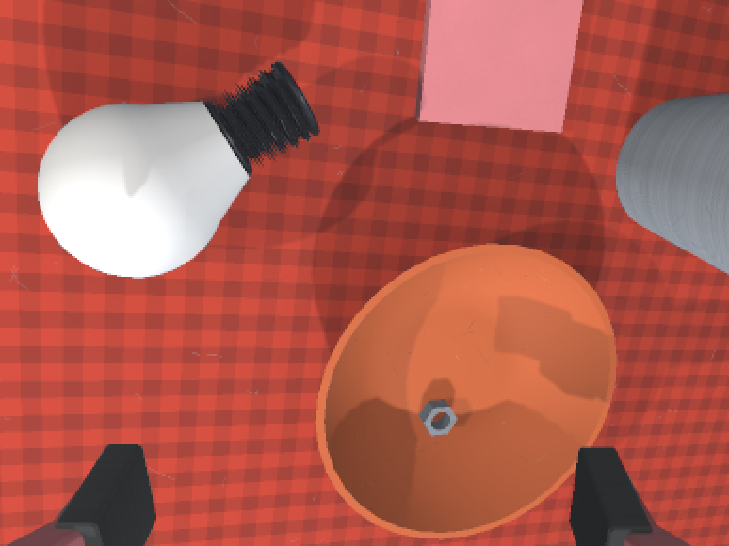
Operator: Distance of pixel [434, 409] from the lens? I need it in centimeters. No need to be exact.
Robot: 27 cm
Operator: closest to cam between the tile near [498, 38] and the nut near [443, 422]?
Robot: the tile
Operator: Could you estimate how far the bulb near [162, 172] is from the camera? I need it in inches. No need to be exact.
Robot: 7 in
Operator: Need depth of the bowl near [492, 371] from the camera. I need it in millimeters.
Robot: 277 mm
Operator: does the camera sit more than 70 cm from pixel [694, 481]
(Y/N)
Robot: N
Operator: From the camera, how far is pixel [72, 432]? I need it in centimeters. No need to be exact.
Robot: 24 cm
